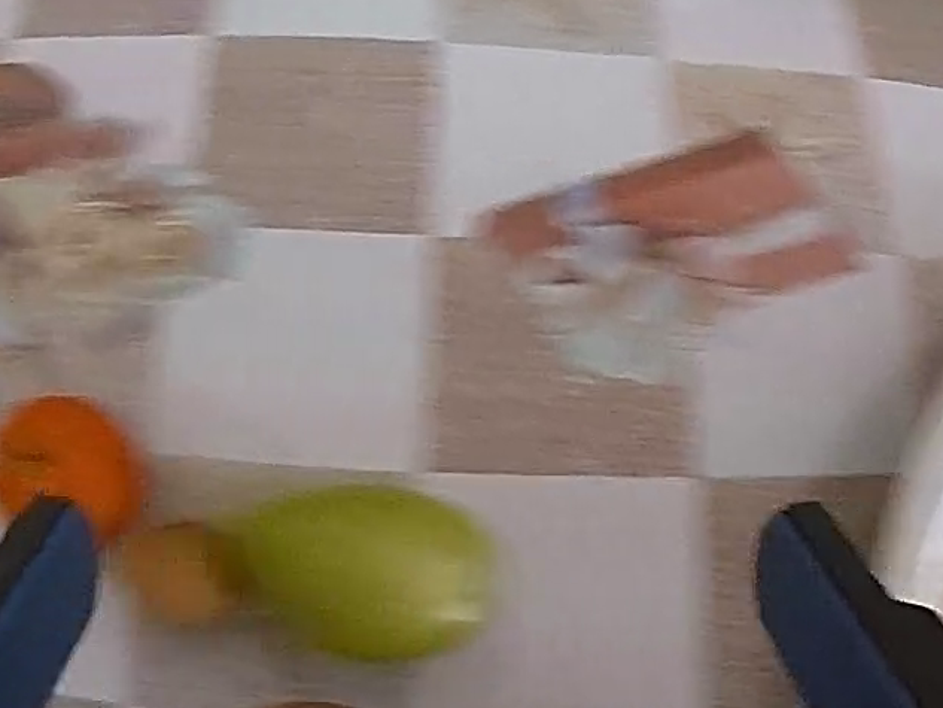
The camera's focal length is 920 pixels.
Based on real dimensions, which is larger, the green pear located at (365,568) or the brown fruit located at (182,568)?
The green pear

Keeping the brown fruit located at (182,568) where it is, which way must the green pear be moved to reach it, right or left?
Left

